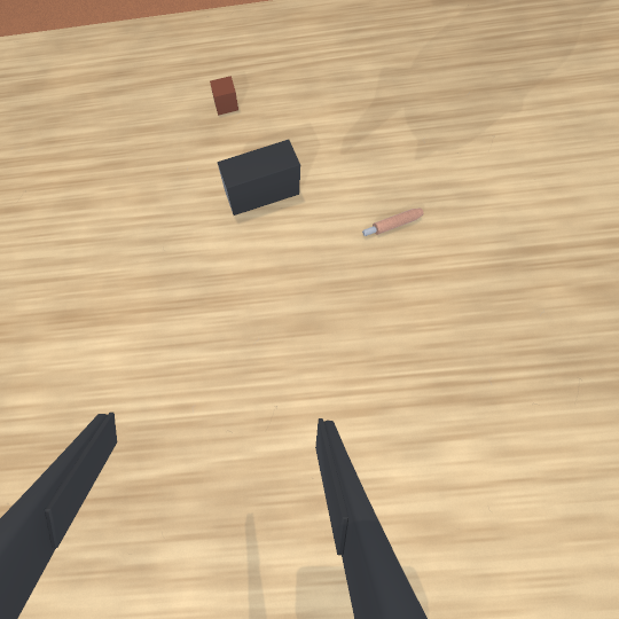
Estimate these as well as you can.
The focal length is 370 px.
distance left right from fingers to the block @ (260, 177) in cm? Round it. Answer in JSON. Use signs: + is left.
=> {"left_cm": -1}
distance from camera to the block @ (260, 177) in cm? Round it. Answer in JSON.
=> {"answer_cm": 29}
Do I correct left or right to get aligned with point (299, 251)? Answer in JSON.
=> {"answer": "right"}
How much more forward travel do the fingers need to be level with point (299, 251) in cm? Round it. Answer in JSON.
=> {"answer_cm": 23}
